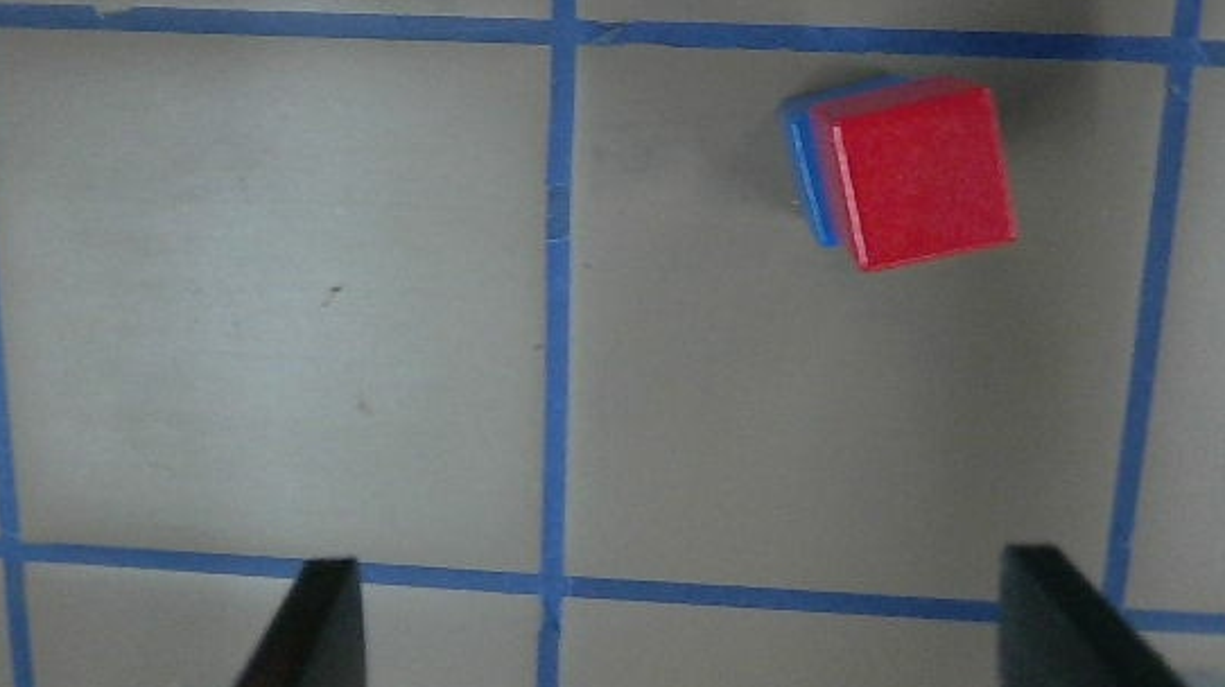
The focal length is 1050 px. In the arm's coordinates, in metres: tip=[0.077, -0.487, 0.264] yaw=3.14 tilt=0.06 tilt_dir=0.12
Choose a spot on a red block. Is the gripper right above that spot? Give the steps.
Red block: pixel (911, 152)
Where the gripper would land: (670, 258)
Error right in the image: about 0.074 m
Error up in the image: about 0.049 m
Image right, in the arm's axes = (cos(yaw), sin(yaw)) = (cos(3.14), sin(3.14)) = (-1.000, 0.002)
Image up, in the arm's axes = (-sin(yaw), cos(yaw)) = (-0.002, -1.000)
Move = error right * image right + error up * image up = 0.074 * (-1.000, 0.002) + 0.049 * (-0.002, -1.000) = (-0.074, -0.049) m
Target = tip + move = (0.077, -0.487) + (-0.074, -0.049) = (0.003, -0.536) m
Distance to move = sqrt((-0.074)^2 + (-0.049)^2) = 0.089 m
Lined up (within 0.02 m)? 0.089 >= 0.02, so no
